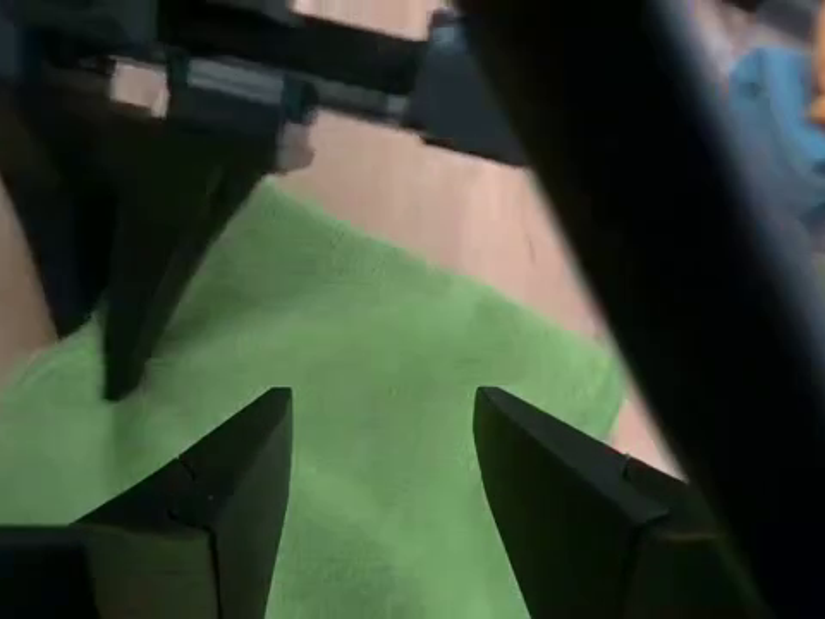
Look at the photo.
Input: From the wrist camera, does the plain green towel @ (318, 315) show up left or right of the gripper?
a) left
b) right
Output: a
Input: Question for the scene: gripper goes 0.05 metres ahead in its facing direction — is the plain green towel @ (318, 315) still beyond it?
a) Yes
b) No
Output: a
